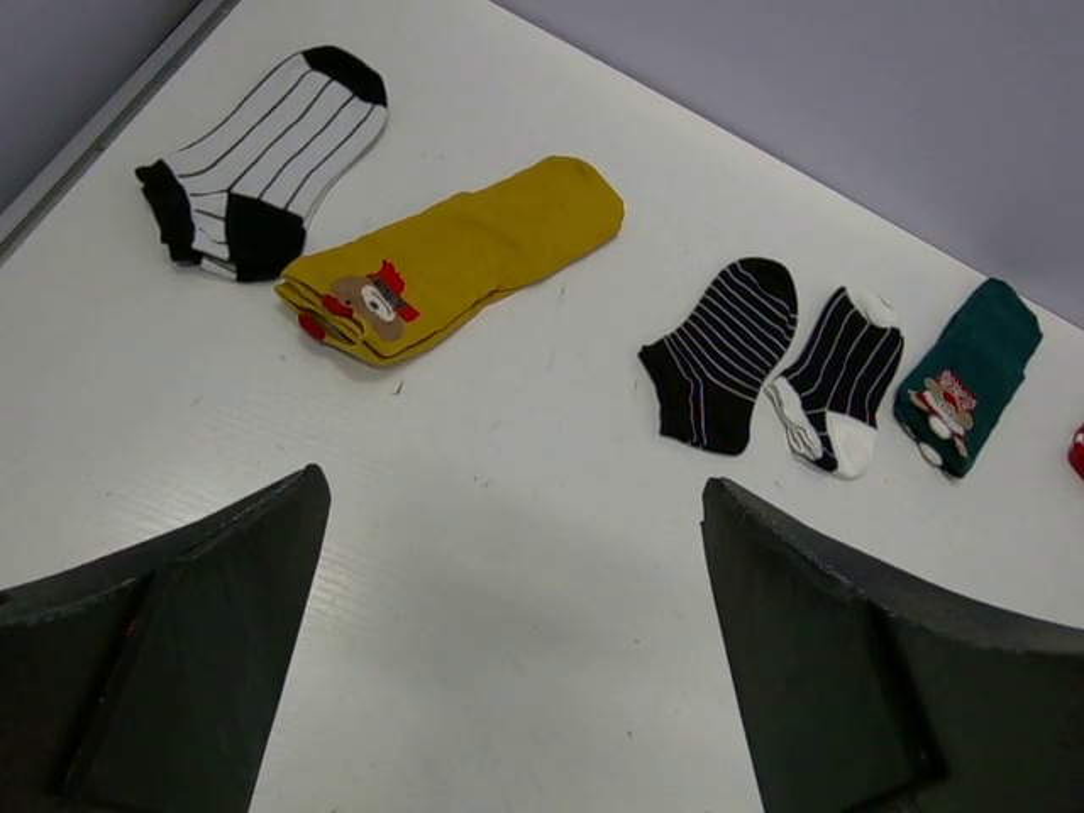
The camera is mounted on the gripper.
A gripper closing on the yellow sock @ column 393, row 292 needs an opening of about 8.1 cm.
